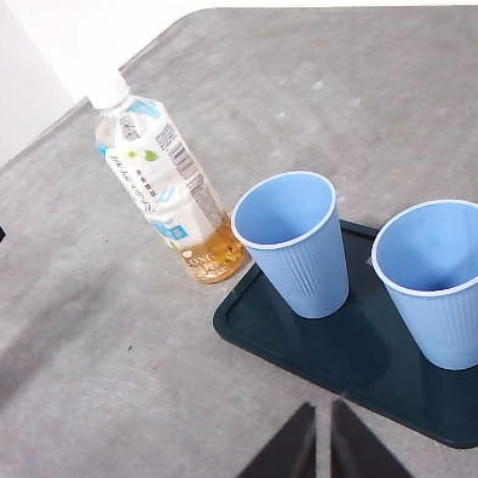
**What is the longest dimension of the pale jasmine oolong bottle? No need to be exact. Answer in a sentence.**
From one end to the other, the pale jasmine oolong bottle is roughly 21 cm.

**Edge to edge, how wide is the pale jasmine oolong bottle? No need to be exact. Answer in a sentence.**
A grasp on the pale jasmine oolong bottle requires a jaw opening of about 6 cm.

**Depth estimate for the pale jasmine oolong bottle, please. No need to be exact. Answer in a sentence.**
The camera is separated from the pale jasmine oolong bottle by 45 cm.

